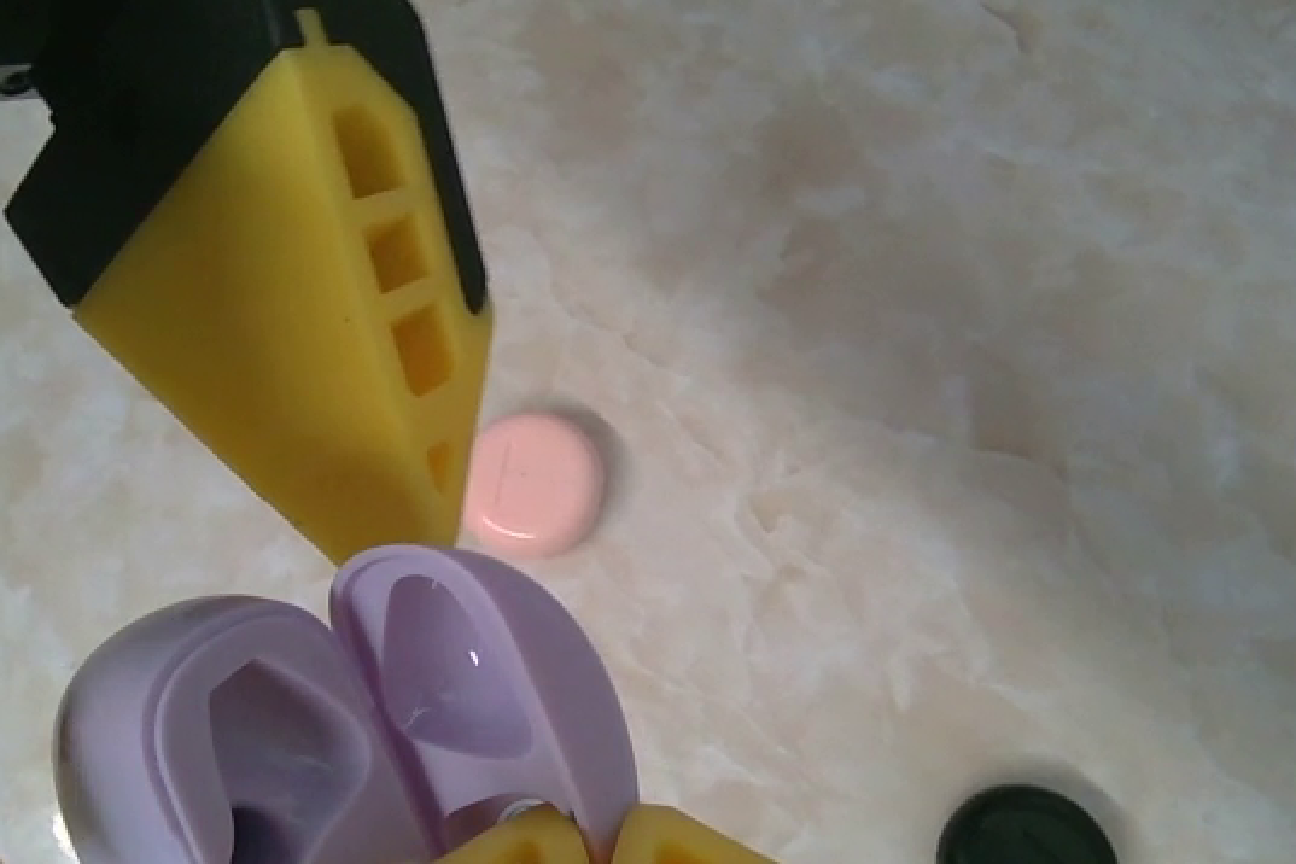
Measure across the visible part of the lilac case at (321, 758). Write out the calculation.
Real size ≈ 4.9 cm
Opposite edges: (72, 843), (603, 663)
Size in the image = √((603 - 72)² + (843 - 663)²) = 561 px
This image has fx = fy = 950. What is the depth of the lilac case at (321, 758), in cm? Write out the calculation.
Depth = focal length × real size / size in the image = 950 × 4.9 / 561 = 8.3 cm
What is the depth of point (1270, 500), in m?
0.302
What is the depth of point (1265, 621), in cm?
29.2
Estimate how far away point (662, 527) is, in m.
0.319
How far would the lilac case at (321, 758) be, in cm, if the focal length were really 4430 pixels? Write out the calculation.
Depth = focal length × real size / size in the image = 4430 × 4.9 / 561 = 38.7 cm
